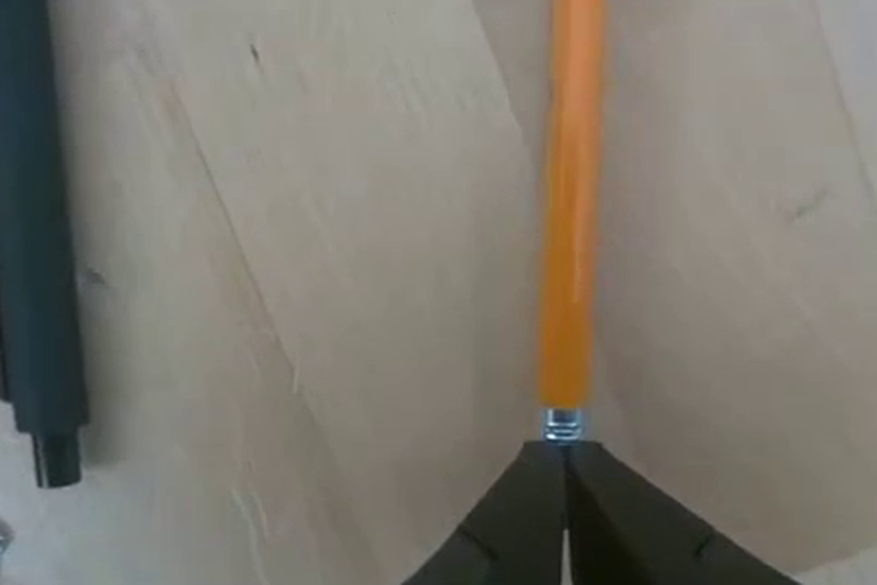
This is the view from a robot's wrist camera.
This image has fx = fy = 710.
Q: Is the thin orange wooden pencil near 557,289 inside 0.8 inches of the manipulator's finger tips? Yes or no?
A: no
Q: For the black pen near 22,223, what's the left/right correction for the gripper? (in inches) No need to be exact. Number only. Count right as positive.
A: -3
